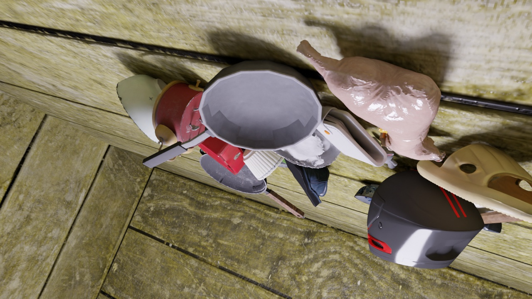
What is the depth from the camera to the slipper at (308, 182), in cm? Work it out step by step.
Opposite edges: (285, 159), (317, 205)
True span across the view ≈ 14.7 cm
Span in the image = √((317 − 285)² + (205 − 159)²) = 56 px
Focal length ≈ 380 px
Distance from the camera = focal length × true span ÷ span in the image = 380 × 14.7 ÷ 56 = 99.8 cm
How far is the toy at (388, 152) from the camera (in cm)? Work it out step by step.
Opposite edges: (375, 132), (393, 168)
True span across the view ≈ 7.2 cm
Span in the image = √((393 − 375)² + (168 − 132)²) = 40 px
Distance from the camera = focal length × true span ÷ span in the image = 380 × 7.2 ÷ 40 = 68.4 cm
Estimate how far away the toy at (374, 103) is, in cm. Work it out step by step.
Opposite edges: (297, 50), (440, 97)
True span across the view ≈ 19.4 cm
Span in the image = √((440 − 297)² + (97 − 50)²) = 151 px
Distance from the camera = focal length × true span ÷ span in the image = 380 × 19.4 ÷ 151 = 48.8 cm
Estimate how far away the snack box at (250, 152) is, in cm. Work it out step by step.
Opposite edges: (243, 154), (285, 163)
True span across the view ≈ 11.7 cm
Span in the image = √((285 − 243)² + (163 − 154)²) = 43 px
Distance from the camera = focal length × true span ÷ span in the image = 380 × 11.7 ÷ 43 = 103.4 cm
